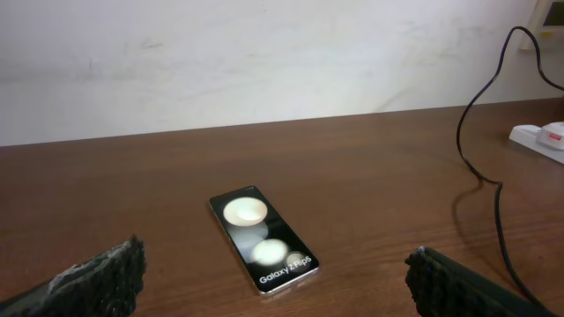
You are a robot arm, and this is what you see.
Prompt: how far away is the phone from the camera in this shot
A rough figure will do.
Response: ~30 cm

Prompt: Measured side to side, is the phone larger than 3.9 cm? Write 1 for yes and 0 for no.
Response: 1

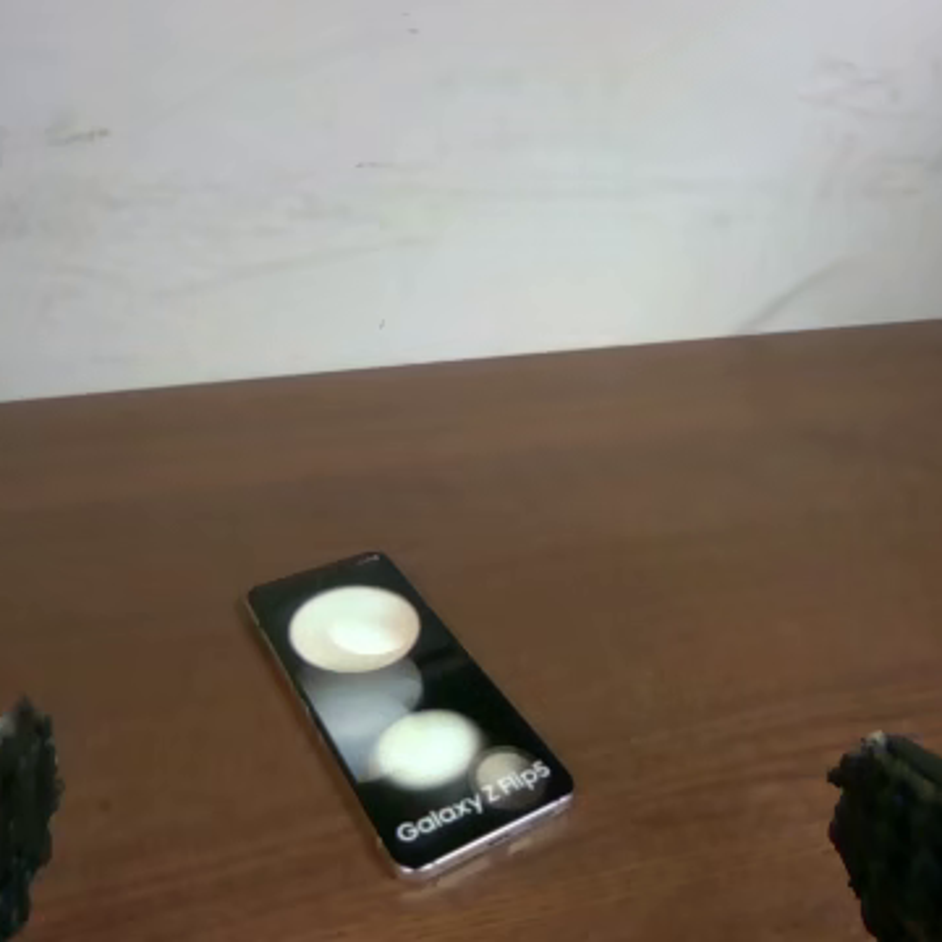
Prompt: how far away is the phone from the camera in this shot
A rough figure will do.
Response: ~30 cm

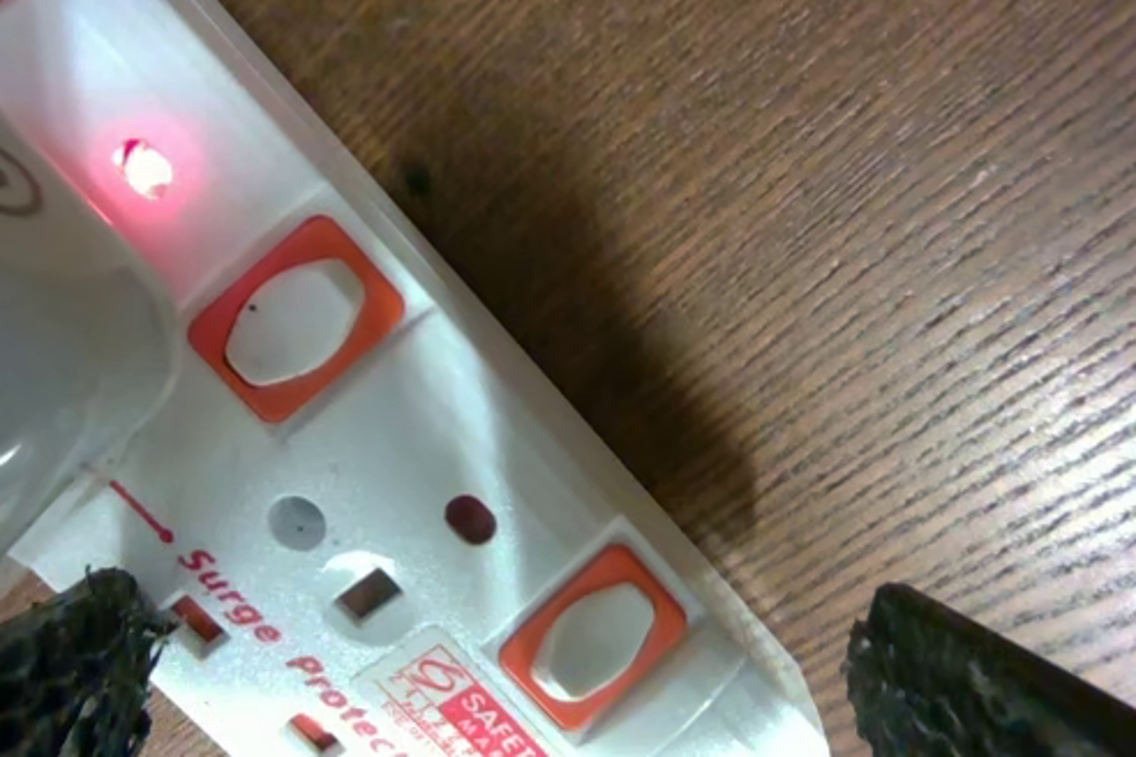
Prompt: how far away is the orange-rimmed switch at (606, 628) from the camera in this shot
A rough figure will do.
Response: ~9 cm

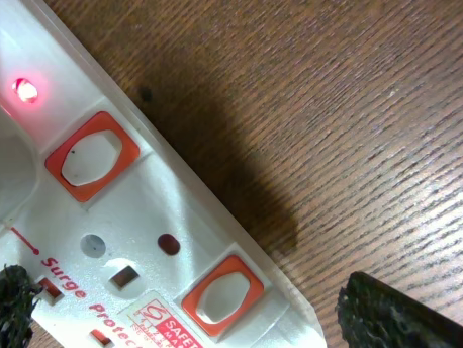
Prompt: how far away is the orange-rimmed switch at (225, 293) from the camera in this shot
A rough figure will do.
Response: ~9 cm

